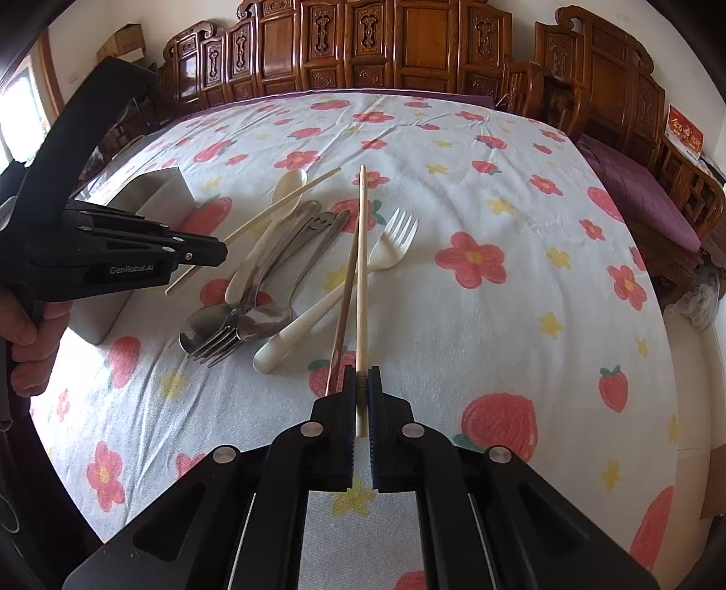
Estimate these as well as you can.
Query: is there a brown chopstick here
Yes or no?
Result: Yes
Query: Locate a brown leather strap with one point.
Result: There isn't a brown leather strap in this view.
